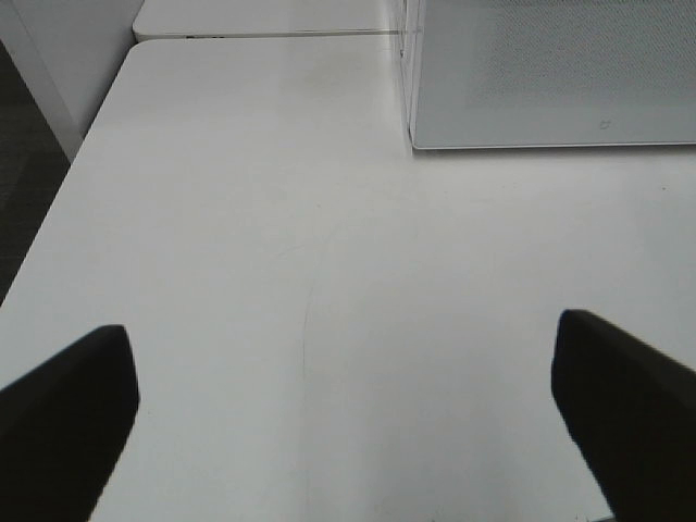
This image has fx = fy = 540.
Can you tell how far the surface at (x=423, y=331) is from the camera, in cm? Approximately 41.4 centimeters.
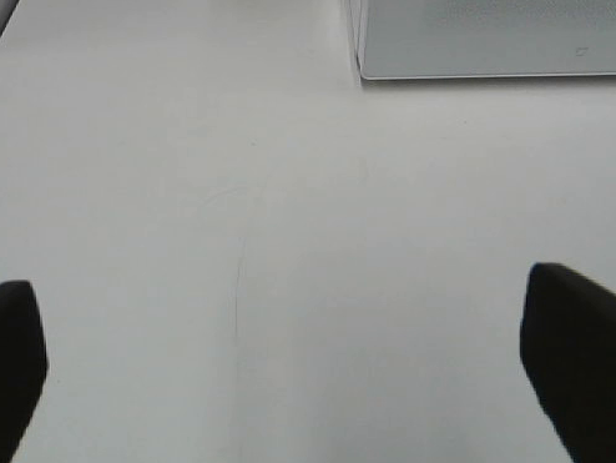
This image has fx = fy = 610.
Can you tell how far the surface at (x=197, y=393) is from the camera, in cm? Approximately 37.6 centimeters.
